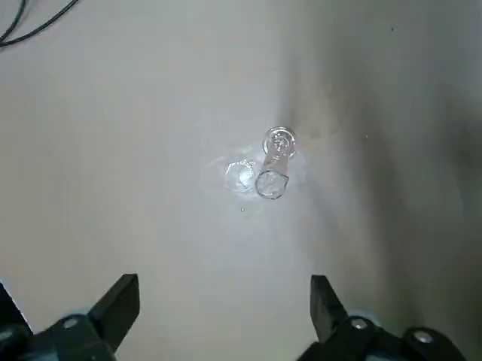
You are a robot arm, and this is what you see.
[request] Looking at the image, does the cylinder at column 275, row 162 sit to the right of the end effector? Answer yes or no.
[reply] Yes.
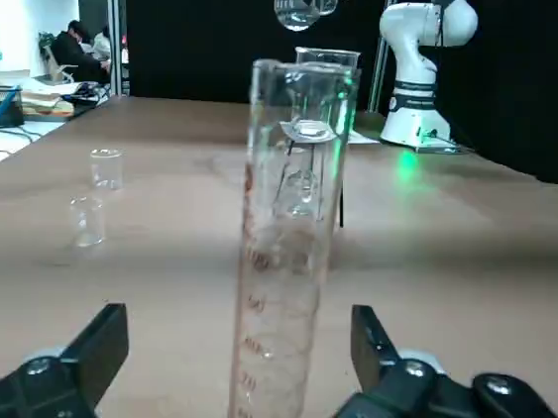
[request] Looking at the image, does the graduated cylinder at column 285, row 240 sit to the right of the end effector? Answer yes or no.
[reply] Yes.
